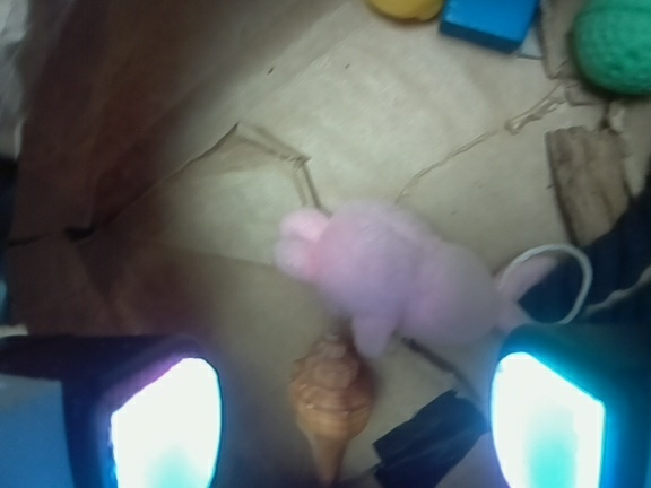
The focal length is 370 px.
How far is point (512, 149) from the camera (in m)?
0.141
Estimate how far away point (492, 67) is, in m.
0.138
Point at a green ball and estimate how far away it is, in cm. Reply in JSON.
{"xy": [638, 28], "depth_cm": 10.4}
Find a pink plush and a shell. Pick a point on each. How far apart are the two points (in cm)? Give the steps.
Pink plush: pixel (390, 276), depth ~ 11.8 cm
Shell: pixel (332, 401), depth ~ 12.3 cm
Offset in the image plane ~ 4.7 cm
Depth offset = 12.3 - 11.8 = 0.5 cm
Straight-line distance = sqrt(offset in the image plane**2 + depth offset**2) = sqrt(4.7**2 + 0.5**2) = 4.7 cm
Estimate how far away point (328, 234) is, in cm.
12.5
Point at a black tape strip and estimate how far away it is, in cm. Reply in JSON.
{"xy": [428, 439], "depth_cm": 15.0}
